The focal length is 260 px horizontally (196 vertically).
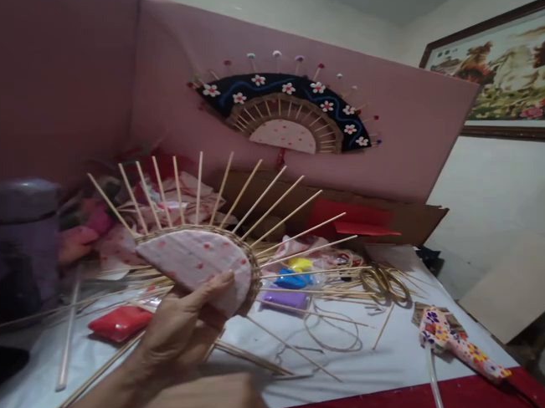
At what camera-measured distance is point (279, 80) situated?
1.685 ft

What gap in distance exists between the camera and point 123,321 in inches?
14.82

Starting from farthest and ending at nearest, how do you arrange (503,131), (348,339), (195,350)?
(503,131) → (348,339) → (195,350)

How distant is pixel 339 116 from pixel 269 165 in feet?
0.71

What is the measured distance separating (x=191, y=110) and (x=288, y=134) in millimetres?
215

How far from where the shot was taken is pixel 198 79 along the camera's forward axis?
1.694ft

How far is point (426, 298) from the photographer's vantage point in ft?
1.64

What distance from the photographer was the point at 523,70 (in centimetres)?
113.6

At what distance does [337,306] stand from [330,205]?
30.0 centimetres

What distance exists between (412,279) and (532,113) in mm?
1481

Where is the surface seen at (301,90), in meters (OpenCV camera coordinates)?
(0.062, -0.324, 0.524)

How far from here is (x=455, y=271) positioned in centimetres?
153.0

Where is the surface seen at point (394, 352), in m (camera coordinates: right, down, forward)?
(0.173, 0.273, 0.373)

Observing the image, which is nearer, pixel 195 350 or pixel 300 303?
pixel 195 350

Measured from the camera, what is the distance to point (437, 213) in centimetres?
68.9

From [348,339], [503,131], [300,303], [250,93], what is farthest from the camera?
[503,131]

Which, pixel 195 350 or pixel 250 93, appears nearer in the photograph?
pixel 195 350

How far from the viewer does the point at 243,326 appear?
405 mm

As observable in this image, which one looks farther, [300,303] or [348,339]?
[300,303]

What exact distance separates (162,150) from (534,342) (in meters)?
1.80

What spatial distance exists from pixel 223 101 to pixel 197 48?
141 millimetres

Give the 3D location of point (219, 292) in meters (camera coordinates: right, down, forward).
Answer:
(-0.052, 0.123, 0.306)

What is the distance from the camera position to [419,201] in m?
0.66
